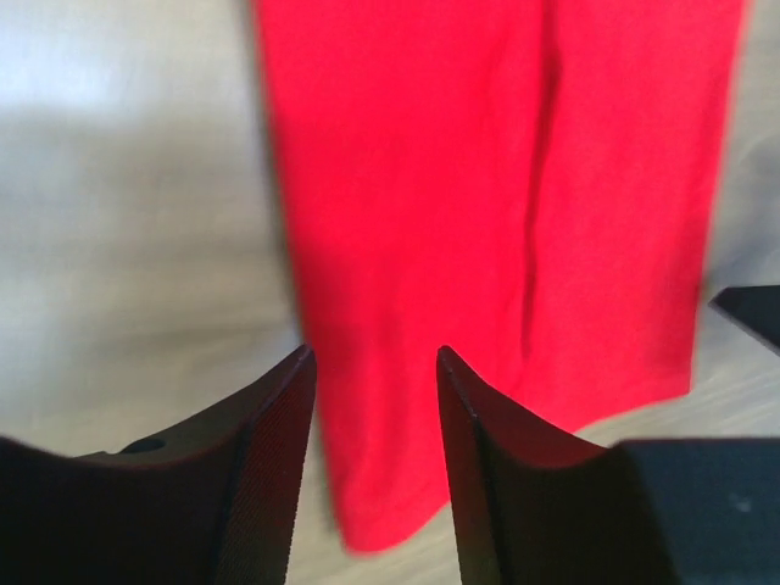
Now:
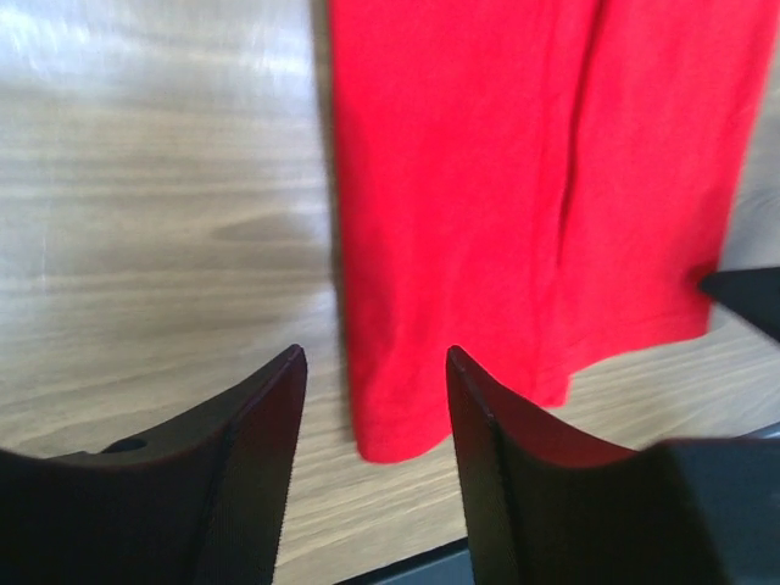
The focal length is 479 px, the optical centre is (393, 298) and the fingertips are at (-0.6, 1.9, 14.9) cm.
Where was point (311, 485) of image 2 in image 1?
[300, 575]
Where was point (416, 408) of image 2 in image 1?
[393, 503]
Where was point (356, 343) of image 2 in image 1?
[331, 446]
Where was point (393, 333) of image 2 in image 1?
[364, 438]
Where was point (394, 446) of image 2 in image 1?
[376, 534]
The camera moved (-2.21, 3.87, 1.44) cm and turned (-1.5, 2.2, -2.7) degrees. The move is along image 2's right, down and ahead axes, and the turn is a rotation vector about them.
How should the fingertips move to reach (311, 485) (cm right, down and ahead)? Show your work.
Same point in image 1: (300, 575)
Lens distortion: small
Without the rotation = (300, 575) rotated by (1.5, -2.2, 2.7) degrees = (270, 556)
Parallax in y = 556 - 485 = 71 px
Pixels from centre = 556 - 298 = 258 px
Depth = (focal length * move down - pixels from centre * move ahead) / parallax = (479 * 3.87 - 258 * 1.44) / 71 = (1853.73 - 371.52) / 71 = 1482.21 / 71 = 20.9 cm
Right of the camera = (x - centre x) * depth / focal length = (311 - 393) * 20.9 / 479 = -3.6 cm
Down from the camera = (y - centre y) * depth / focal length = (485 - 298) * 20.9 / 479 = 8.2 cm
Offset = (right, down, depth) - fingertips = (-3.6, 8.2, 20.9) - (-0.6, 1.9, 14.9) = (-3.0, 6.3, 6.0) cm
Between the fingers? no
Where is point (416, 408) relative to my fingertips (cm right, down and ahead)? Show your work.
Same point in image 1: (393, 503)
Lens distortion: small
Without the rotation = (393, 503) rotated by (1.5, -2.2, 2.7) degrees = (365, 488)
Parallax in y = 488 - 408 = 80 px
Pixels from centre = 488 - 298 = 190 px
Depth = (focal length * move down - pixels from centre * move ahead) / parallax = (479 * 3.87 - 190 * 1.44) / 80 = (1853.73 - 273.6) / 80 = 1580.13 / 80 = 19.8 cm
Right of the camera = (x - centre x) * depth / focal length = (416 - 393) * 19.8 / 479 = 1.0 cm
Down from the camera = (y - centre y) * depth / focal length = (408 - 298) * 19.8 / 479 = 4.5 cm
Offset = (right, down, depth) - fingertips = (1.0, 4.5, 19.8) - (-0.6, 1.9, 14.9) = (1.6, 2.6, 4.9) cm
Between the fingers? no
